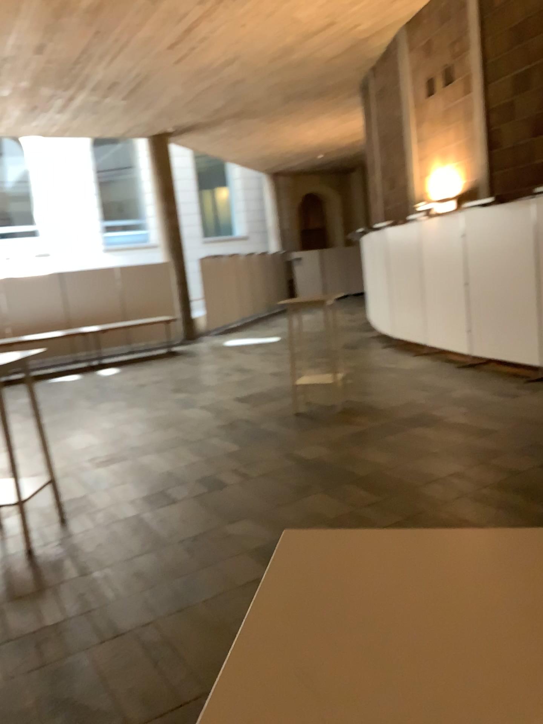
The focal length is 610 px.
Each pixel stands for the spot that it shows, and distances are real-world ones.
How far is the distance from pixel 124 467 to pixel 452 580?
14.8 ft

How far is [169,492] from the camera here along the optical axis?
4395mm

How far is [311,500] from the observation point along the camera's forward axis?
13.1ft

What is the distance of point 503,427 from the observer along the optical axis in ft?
16.0

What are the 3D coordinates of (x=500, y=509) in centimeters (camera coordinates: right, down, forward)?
(134, 90, 354)

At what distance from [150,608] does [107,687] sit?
1.85 feet

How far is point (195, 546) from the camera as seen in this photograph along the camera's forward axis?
3.57 metres

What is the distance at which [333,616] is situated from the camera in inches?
26.6

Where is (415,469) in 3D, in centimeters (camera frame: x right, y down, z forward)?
(102, 81, 427)

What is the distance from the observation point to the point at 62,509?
13.9 feet

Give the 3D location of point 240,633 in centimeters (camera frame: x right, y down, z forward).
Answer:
(-3, 30, 66)

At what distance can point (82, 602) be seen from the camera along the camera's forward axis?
10.0 ft

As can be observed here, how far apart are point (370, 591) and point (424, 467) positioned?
3.75 metres

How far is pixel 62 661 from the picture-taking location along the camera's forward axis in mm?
2574

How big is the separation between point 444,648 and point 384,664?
0.21 ft

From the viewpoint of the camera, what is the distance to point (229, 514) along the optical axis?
3.95 meters
